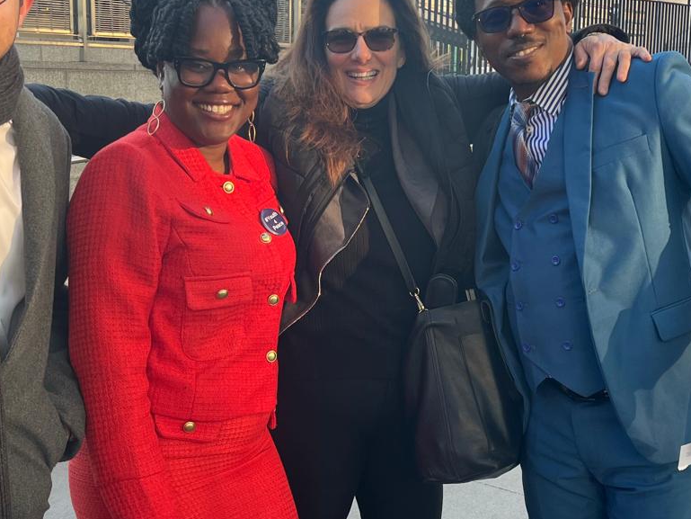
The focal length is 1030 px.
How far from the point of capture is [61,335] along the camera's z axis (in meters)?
1.97

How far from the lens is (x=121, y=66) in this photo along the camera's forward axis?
27.7 feet

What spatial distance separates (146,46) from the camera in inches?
80.9

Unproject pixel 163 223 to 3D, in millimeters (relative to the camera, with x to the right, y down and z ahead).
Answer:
(-340, -67, 1924)

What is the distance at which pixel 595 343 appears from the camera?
7.01 ft

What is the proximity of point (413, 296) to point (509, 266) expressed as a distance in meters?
0.23

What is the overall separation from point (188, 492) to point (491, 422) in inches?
28.0

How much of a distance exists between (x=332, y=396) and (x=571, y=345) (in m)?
0.55

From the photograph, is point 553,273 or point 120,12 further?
point 120,12

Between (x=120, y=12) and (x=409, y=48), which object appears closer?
(x=409, y=48)

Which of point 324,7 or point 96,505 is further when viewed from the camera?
point 324,7

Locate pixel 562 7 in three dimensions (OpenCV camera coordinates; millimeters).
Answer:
(492, -570, 2345)

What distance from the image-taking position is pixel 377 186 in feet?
7.94

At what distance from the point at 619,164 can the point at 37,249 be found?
1189 millimetres

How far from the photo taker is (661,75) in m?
2.22

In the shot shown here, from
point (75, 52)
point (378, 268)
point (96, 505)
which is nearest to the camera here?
point (96, 505)

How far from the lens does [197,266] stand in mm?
1950

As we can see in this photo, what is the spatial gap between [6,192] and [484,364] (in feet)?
3.58

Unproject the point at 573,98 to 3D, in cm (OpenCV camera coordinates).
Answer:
(50, -35, 228)

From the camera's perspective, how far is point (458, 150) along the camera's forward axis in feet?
8.13

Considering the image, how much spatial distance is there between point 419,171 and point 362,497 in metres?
0.81

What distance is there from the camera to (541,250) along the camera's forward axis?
2247 mm

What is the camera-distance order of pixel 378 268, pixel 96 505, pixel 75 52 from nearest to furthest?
pixel 96 505, pixel 378 268, pixel 75 52
